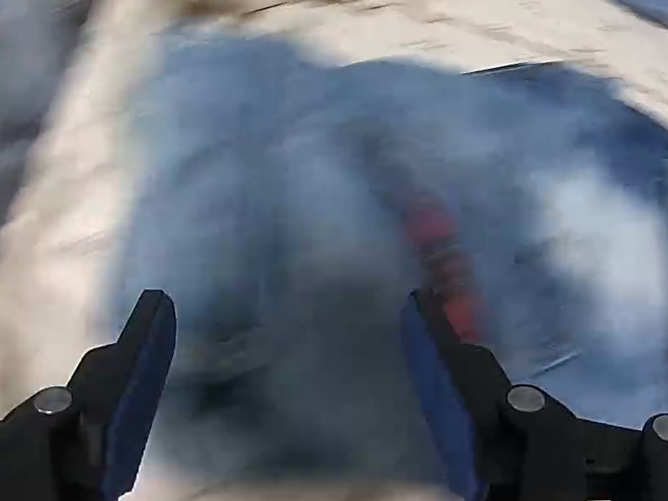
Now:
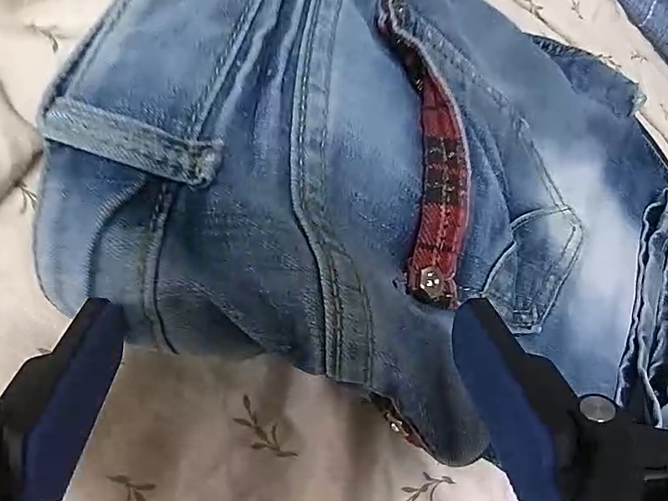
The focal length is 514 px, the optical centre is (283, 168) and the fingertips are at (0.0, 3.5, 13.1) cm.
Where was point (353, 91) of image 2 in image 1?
[348, 233]
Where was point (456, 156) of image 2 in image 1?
[456, 248]
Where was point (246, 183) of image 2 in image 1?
[292, 351]
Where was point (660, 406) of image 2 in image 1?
out of view
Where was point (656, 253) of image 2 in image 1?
out of view
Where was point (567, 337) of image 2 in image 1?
[611, 347]
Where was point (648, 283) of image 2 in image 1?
out of view
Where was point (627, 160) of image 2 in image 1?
[622, 148]
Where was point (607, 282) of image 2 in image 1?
[637, 277]
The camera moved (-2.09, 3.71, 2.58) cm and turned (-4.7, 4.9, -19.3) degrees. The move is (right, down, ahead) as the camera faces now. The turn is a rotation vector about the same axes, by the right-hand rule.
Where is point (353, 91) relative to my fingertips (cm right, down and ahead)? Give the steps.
Match in image 1: (348, 233)
Lens distortion: small
With the camera's turn undone = (348, 233) rotated by (4.7, -4.9, 19.3) degrees = (286, 201)
Parallax in y = 201 − 91 = 110 px
Pixels from centre = 201 − 168 = 33 px
Depth = (focal length × move down − pixels from centre × move ahead) / parallax = (514 × 3.71 − 33 × 2.58) / 110 = (1906.94 − 85.14) / 110 = 1821.8 / 110 = 16.6 cm
Right of the camera = (x − centre x) × depth / focal length = (353 − 283) × 16.6 / 514 = 2.3 cm
Down from the camera = (y − centre y) × depth / focal length = (91 − 168) × 16.6 / 514 = -2.5 cm
From the fingertips = (right, down, depth) − fingertips = (2.3, -2.5, 16.6) − (0.0, 3.5, 13.1) = (2.3, -6.0, 3.5) cm
Between the fingers? no
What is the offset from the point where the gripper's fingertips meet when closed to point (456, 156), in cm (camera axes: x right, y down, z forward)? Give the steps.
Match in image 1: (456, 248)
Lens distortion: too large to triangulate
Estimated depth ≈ 16.5 cm
Right of the camera ≈ 5.8 cm
Down from the camera ≈ -0.4 cm
From the fingertips = (right, down, depth) − fingertips = (5.8, -0.4, 16.5) − (0.0, 3.5, 13.1) = (5.8, -3.9, 3.4) cm
Between the fingers? no
